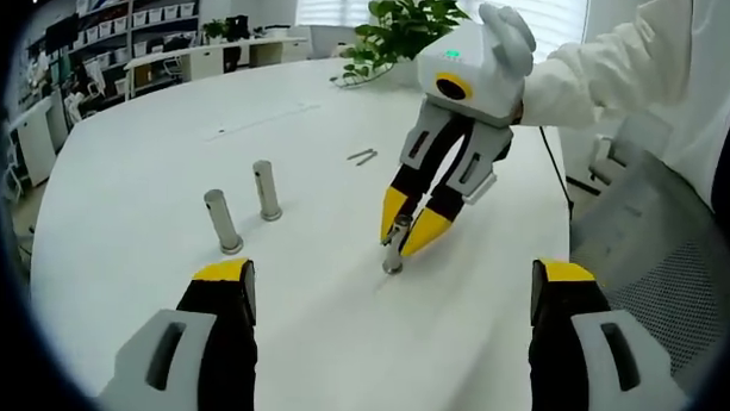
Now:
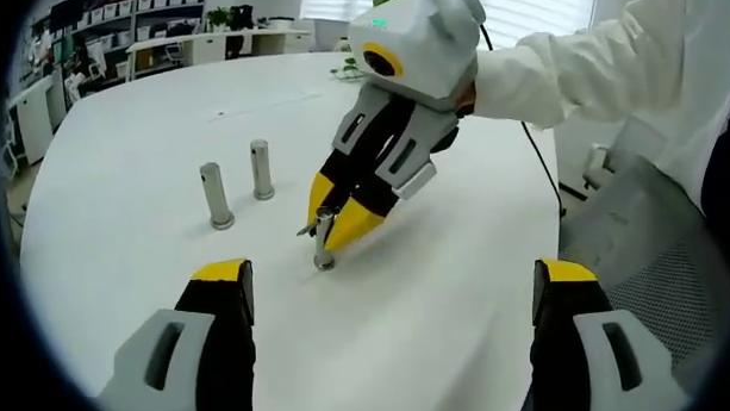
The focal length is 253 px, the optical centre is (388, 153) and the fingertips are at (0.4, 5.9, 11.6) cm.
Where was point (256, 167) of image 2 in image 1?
[261, 189]
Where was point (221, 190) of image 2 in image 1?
[227, 216]
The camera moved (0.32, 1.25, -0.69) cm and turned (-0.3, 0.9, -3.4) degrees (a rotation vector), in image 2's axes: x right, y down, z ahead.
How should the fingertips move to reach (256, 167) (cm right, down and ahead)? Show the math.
Same point in image 1: (261, 189)
Lens distortion: too large to triangulate
Depth by eye ≈ 23.4 cm
Right of the camera ≈ -13.5 cm
Down from the camera ≈ 1.4 cm
Offset = (right, down, depth) − fingertips = (-13.5, 1.4, 23.4) − (0.4, 5.9, 11.6) = (-13.9, -4.5, 11.8) cm
Between the fingers? no
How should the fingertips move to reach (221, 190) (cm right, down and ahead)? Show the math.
Same point in image 1: (227, 216)
Lens distortion: too large to triangulate
Depth by eye ≈ 19.2 cm
Right of the camera ≈ -15.2 cm
Down from the camera ≈ 3.4 cm
Offset = (right, down, depth) − fingertips = (-15.2, 3.4, 19.2) − (0.4, 5.9, 11.6) = (-15.6, -2.5, 7.6) cm
Between the fingers? no
